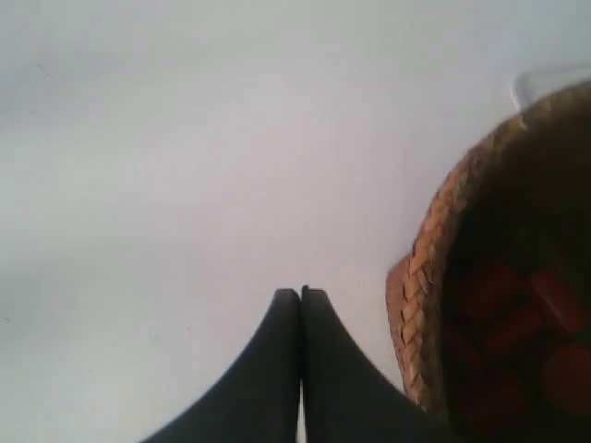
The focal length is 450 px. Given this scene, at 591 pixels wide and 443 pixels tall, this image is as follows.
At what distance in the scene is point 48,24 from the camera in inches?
19.83

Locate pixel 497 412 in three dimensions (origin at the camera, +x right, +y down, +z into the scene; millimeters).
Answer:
(149, 155, 337)

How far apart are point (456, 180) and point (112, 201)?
340 mm

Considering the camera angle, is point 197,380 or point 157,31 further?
point 157,31

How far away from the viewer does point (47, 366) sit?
0.377 metres

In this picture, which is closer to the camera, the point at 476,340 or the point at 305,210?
the point at 476,340

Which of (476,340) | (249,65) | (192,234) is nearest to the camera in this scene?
(476,340)

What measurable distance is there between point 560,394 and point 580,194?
0.484 feet

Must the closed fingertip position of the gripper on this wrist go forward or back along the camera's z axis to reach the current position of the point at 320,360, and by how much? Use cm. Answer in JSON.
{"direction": "back", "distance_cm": 3.7}

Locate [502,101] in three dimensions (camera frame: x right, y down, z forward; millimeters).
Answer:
(224, -107, 492)

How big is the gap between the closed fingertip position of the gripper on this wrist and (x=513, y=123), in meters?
0.150

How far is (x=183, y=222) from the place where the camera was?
42.8 centimetres

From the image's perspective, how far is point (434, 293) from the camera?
0.585ft

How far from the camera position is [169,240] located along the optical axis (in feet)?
1.380

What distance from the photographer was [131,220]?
42.6cm

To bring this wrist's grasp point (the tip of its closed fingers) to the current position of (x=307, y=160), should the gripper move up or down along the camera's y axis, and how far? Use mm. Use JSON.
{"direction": "up", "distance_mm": 73}

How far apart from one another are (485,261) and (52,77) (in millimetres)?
458

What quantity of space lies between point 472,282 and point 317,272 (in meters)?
0.131

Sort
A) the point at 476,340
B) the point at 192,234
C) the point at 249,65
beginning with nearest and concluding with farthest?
1. the point at 476,340
2. the point at 192,234
3. the point at 249,65

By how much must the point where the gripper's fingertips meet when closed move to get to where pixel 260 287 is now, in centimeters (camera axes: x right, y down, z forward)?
(-3.2, 4.6, 29.0)

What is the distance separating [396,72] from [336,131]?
0.102 metres

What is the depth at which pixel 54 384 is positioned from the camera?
1.223 ft

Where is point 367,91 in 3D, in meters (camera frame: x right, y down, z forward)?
(0.079, -0.118, 0.491)

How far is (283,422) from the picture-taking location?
2.53 inches

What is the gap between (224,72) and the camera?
492mm

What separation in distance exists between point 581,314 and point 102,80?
0.493m

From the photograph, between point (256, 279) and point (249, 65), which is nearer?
point (256, 279)
